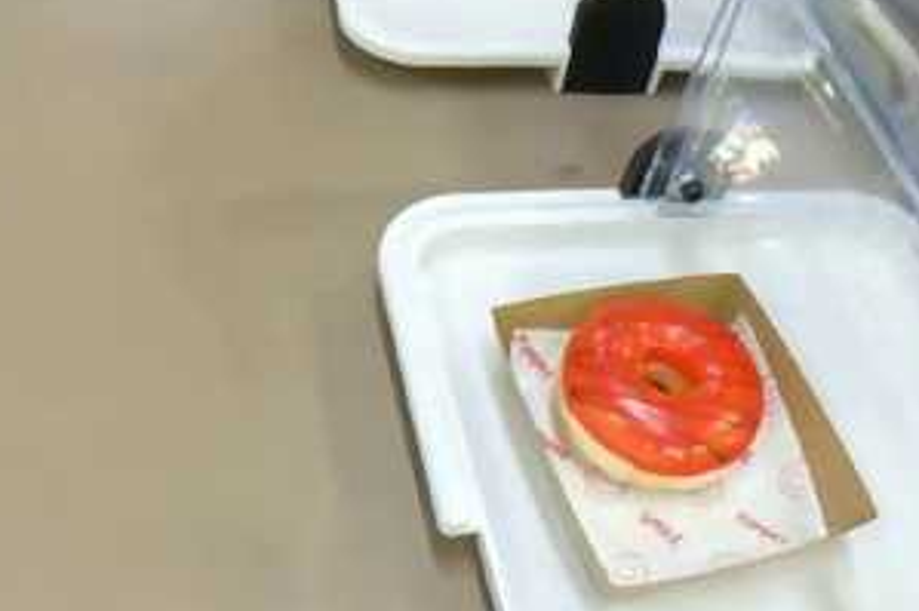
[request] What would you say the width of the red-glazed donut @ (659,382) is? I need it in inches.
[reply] 3.4 inches, roughly.
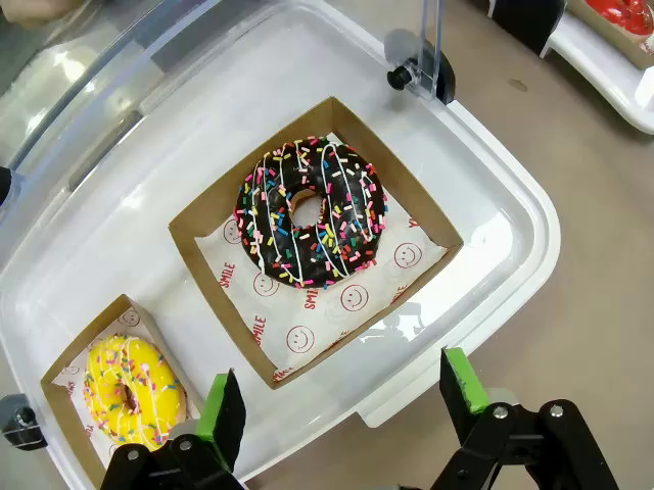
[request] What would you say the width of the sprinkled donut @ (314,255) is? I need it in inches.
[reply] 3.5 inches, roughly.
